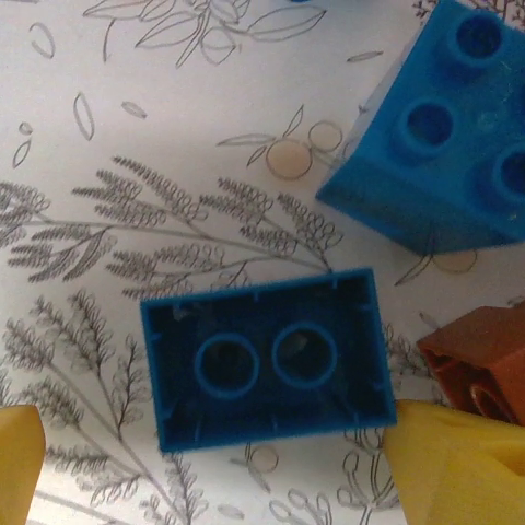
Prompt: The orange-brown lego at column 491, row 358 should sit in the middle of the final image. Trimming is not allowed, only adding canvas: which side, right or left?
Response: right

Prompt: Would choosing the small blue plastic brick at column 275, row 360 be an error if the request was for whichever of the small blue plastic brick at column 275, row 360 and the orange-brown lego at column 491, row 358 is further right in the image?
Response: yes

